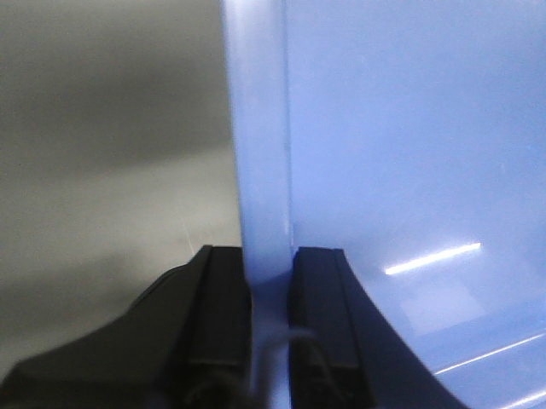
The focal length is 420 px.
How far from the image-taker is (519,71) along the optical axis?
0.489 ft

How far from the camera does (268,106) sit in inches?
3.51

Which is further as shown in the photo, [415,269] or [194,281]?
[415,269]

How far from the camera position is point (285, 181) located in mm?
96

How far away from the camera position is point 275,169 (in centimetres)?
9.5

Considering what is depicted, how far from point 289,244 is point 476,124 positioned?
9.3 cm

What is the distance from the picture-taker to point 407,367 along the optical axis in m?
0.067

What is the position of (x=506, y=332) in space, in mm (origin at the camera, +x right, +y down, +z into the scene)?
(121, 73, 211)

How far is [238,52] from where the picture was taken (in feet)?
0.281

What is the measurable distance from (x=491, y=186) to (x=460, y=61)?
5.5cm

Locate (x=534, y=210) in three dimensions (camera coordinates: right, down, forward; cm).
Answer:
(11.6, 1.0, 18.1)

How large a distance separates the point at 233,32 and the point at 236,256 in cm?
5.2

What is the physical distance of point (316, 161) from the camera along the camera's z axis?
5.49 inches

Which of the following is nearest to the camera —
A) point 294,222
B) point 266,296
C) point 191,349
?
point 191,349

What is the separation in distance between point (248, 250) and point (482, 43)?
10.5cm

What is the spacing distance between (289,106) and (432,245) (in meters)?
0.089

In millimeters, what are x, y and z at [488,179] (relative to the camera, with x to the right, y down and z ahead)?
(87, -2, 163)

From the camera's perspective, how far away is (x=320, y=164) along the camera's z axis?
14.0 centimetres

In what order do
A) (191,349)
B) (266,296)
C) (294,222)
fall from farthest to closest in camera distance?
(294,222), (266,296), (191,349)

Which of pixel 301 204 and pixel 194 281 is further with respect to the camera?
pixel 301 204

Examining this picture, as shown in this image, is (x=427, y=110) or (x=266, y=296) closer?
(x=266, y=296)

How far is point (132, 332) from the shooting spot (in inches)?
2.75

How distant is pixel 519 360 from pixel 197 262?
0.625 feet
